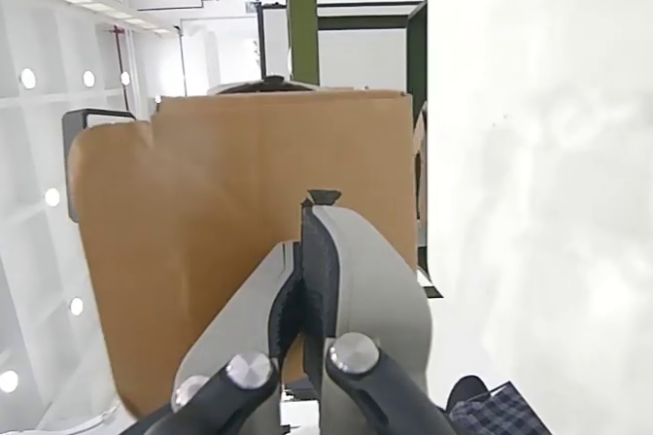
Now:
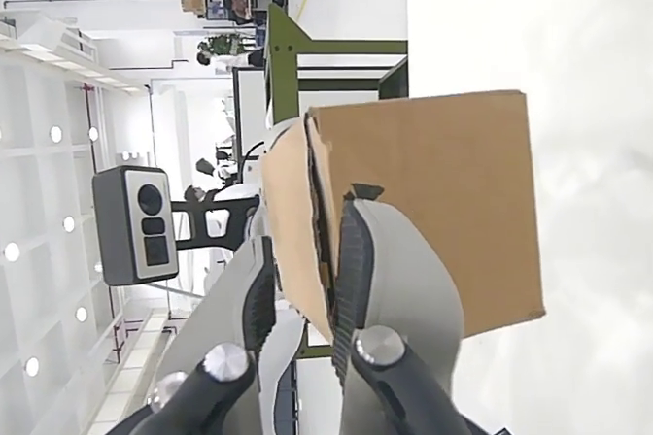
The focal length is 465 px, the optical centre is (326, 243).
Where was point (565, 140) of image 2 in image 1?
[575, 83]
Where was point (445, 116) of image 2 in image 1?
moved
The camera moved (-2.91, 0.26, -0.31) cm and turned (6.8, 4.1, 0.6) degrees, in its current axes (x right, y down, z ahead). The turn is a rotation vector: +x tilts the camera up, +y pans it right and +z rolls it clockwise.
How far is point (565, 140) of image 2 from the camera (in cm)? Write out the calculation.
Same point in image 1: (575, 83)
Lens distortion: too large to triangulate
Depth by eye ~ 33.7 cm
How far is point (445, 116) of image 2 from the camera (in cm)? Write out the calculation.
Same point in image 1: it moved, so can't triangulate
Depth by eye ~ 15.5 cm
